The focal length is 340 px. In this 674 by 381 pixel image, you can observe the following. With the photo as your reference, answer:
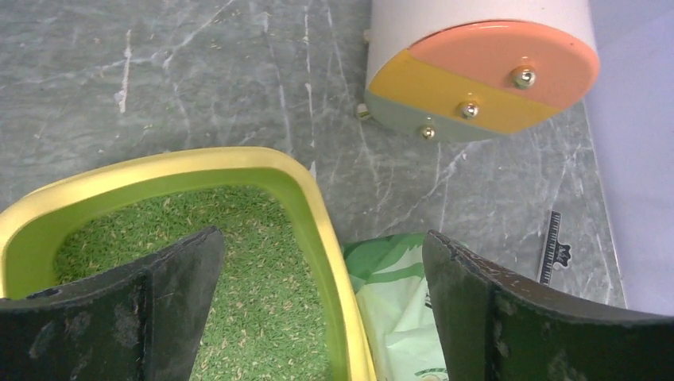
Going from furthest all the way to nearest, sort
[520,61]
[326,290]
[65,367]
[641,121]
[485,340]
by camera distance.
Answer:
[641,121], [326,290], [520,61], [485,340], [65,367]

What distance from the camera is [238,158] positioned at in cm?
28.0

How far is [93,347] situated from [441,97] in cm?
38.9

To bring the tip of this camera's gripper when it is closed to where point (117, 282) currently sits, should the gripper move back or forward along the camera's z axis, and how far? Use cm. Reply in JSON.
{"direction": "back", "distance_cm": 6.6}

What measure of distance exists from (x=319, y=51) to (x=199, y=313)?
0.451 metres

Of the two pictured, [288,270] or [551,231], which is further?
[551,231]

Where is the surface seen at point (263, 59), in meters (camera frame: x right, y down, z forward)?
(-0.098, -0.180, 0.463)

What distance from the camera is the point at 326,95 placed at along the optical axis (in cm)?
48.7

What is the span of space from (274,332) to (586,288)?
1.863ft

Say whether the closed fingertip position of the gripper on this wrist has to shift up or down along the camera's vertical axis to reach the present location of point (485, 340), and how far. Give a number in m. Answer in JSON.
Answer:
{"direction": "down", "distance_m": 0.020}

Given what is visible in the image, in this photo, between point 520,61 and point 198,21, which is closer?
point 520,61

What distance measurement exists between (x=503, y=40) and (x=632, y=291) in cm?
67.3

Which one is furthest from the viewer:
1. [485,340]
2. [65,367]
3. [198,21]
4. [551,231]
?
[551,231]

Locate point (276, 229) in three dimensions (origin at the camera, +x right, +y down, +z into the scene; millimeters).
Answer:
(-70, 44, 403)

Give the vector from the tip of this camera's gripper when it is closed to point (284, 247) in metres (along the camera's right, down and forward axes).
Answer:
(-0.054, 0.047, 0.254)

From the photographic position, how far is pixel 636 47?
0.674m

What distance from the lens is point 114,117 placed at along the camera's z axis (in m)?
0.382

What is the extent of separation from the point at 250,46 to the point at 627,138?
0.746 meters

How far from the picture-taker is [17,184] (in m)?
0.338

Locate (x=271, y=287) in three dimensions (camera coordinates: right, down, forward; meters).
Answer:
(-0.073, 0.107, 0.386)

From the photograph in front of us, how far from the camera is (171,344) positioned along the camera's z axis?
0.334ft

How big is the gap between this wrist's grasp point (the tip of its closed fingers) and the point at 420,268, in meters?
0.209

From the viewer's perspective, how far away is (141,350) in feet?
0.285

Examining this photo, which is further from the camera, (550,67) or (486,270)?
(550,67)

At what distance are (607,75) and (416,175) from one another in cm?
54.4

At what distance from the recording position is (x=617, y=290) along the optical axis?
2.094 ft

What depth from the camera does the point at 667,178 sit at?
24.75 inches
